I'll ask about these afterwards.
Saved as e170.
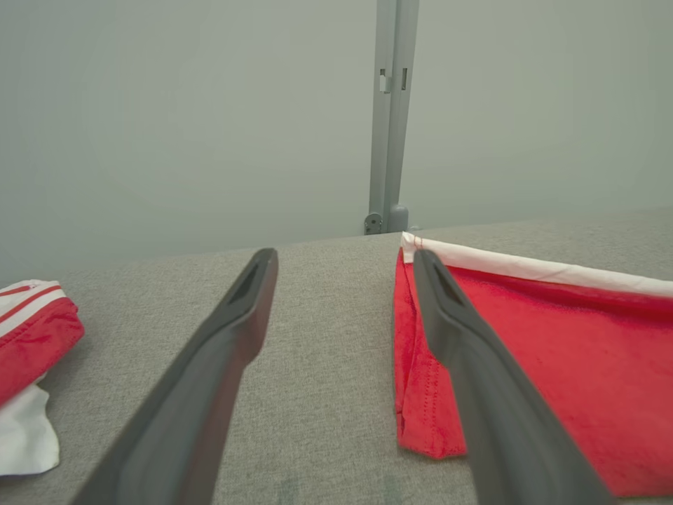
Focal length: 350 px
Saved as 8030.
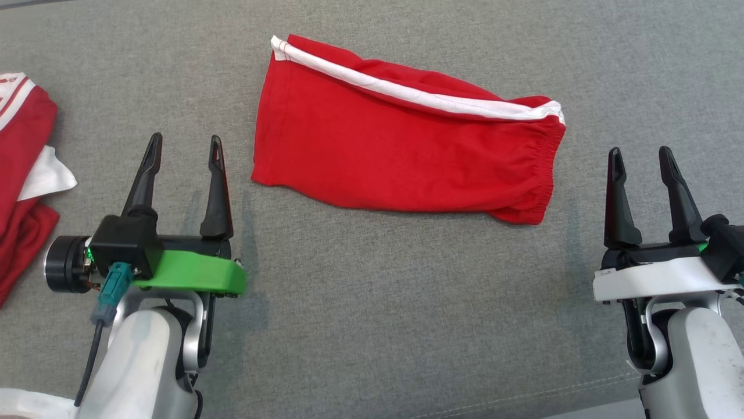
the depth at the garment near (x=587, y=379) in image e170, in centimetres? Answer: around 19.3 centimetres
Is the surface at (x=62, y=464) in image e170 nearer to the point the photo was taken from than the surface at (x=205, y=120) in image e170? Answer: yes
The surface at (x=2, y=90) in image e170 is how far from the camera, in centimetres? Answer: around 45.9 centimetres
